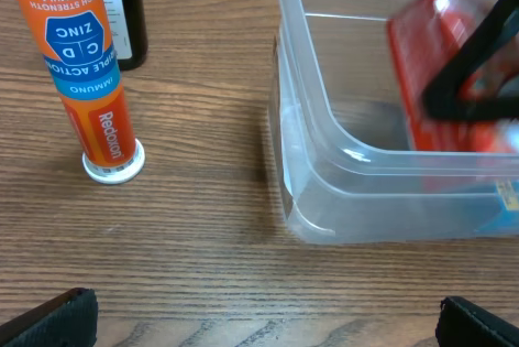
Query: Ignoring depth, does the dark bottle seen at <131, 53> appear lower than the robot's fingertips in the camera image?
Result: no
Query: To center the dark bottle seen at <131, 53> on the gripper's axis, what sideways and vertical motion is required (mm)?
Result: left 91 mm, up 45 mm
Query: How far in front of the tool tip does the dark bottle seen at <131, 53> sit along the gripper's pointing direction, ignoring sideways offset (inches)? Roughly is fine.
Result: 7 in
